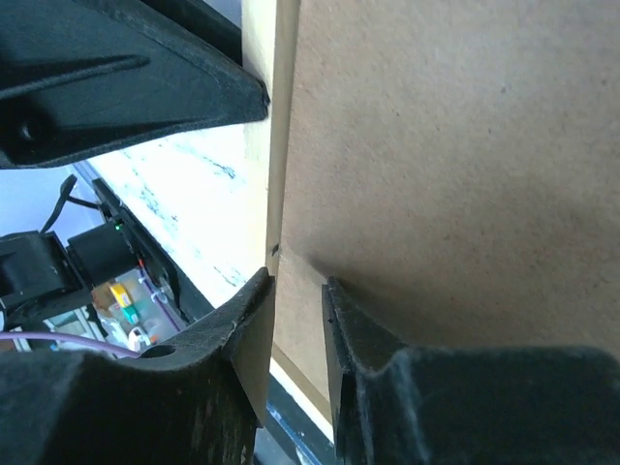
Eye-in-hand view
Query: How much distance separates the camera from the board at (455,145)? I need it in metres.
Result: The board at (455,145) has a depth from the camera of 0.092 metres.
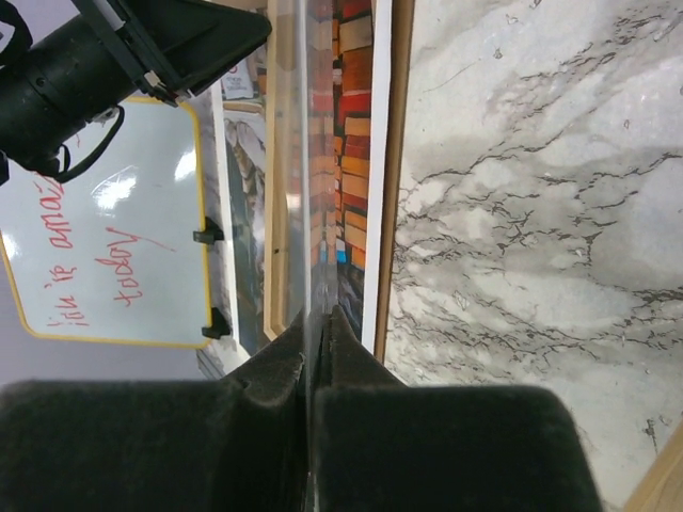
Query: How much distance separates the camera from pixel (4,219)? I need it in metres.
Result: Pixel (4,219) has a depth from the camera of 0.541 metres.
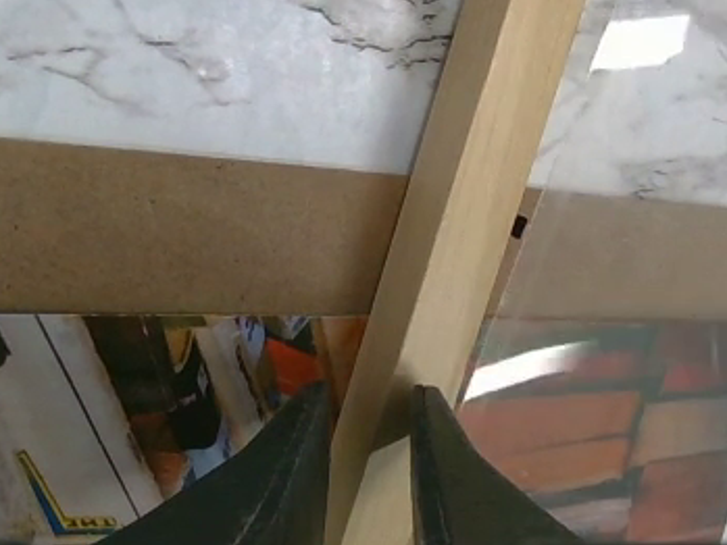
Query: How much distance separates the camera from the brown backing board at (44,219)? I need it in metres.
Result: The brown backing board at (44,219) has a depth from the camera of 0.132 metres.
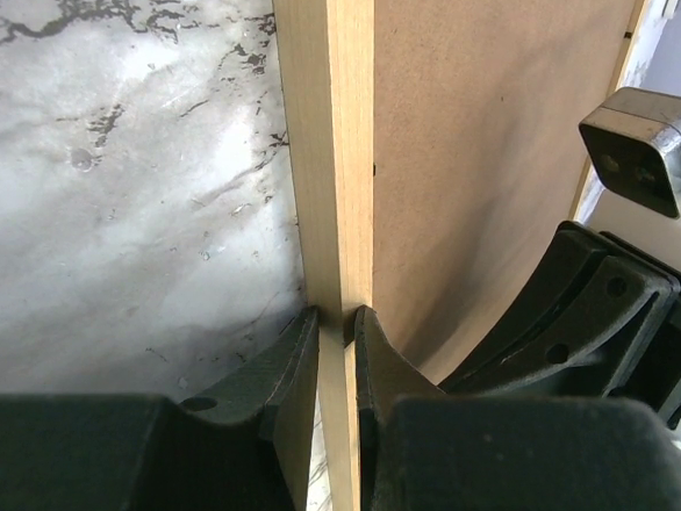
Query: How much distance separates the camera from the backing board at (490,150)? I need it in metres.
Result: The backing board at (490,150) has a depth from the camera of 0.218 metres.
